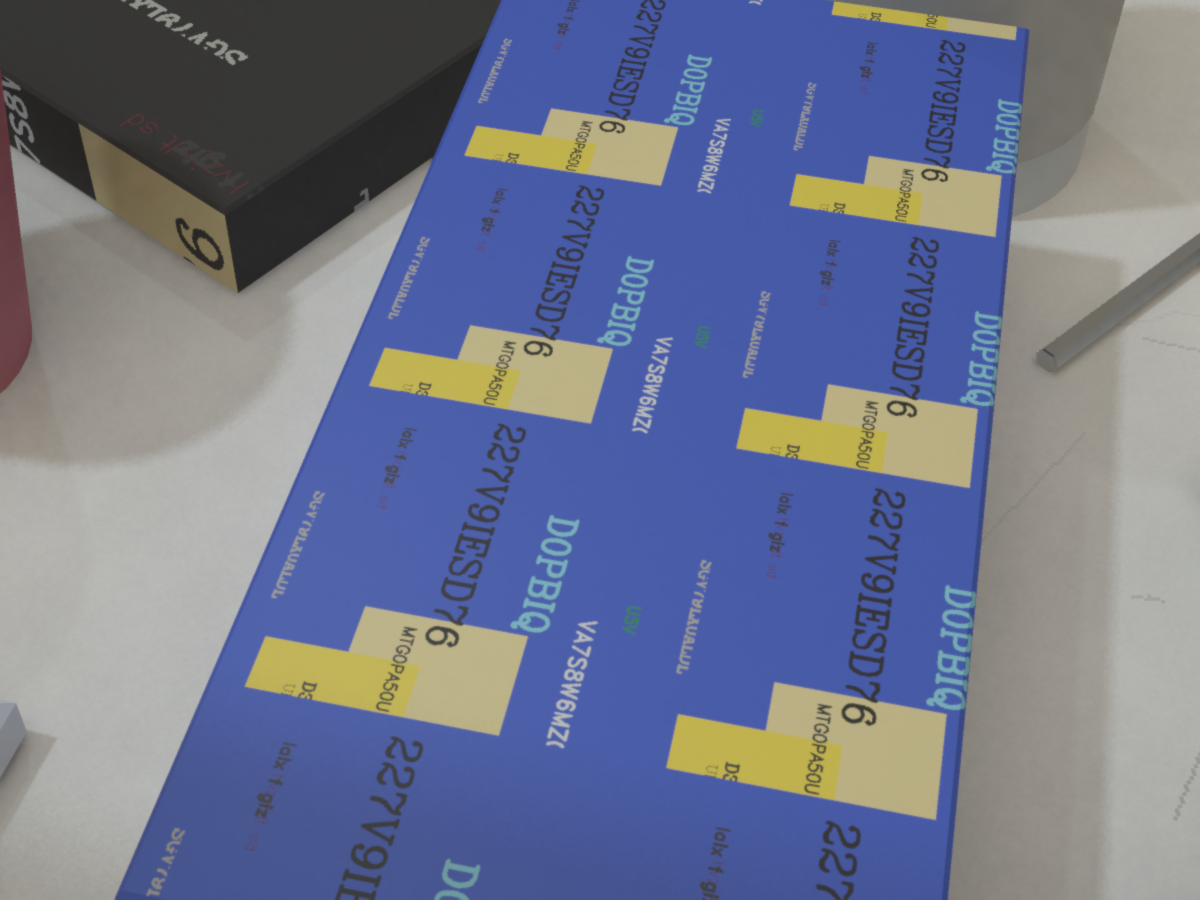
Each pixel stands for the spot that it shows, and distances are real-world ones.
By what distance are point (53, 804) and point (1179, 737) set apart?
0.180m

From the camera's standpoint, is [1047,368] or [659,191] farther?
[1047,368]

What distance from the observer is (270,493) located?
33.0 cm

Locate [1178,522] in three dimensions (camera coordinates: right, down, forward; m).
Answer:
(0.104, 0.013, 0.330)

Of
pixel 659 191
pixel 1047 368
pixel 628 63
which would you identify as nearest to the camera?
pixel 659 191

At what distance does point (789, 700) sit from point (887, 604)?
21mm

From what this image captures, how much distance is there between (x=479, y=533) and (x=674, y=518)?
0.027 m

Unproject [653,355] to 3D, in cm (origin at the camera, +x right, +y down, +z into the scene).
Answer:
(0.8, -1.4, 27.1)

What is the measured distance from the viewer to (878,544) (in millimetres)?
248

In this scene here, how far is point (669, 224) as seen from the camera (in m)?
0.291

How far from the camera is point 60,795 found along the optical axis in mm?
288

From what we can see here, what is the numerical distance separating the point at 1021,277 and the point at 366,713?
0.196m

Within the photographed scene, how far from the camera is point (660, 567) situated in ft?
0.802

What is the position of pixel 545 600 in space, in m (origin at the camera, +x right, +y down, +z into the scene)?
(-0.007, 0.020, 0.241)

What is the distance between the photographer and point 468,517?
9.83 inches

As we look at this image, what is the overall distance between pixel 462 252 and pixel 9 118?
5.83 inches

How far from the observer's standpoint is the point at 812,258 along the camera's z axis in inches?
11.27

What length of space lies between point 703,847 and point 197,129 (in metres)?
0.206

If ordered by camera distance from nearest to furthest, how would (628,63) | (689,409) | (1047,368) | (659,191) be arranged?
(689,409) < (659,191) < (628,63) < (1047,368)

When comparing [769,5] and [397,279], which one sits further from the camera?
[769,5]

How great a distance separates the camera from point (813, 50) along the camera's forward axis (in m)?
0.322

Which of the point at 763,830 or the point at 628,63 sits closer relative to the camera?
the point at 763,830

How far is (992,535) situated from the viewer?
1.072 feet
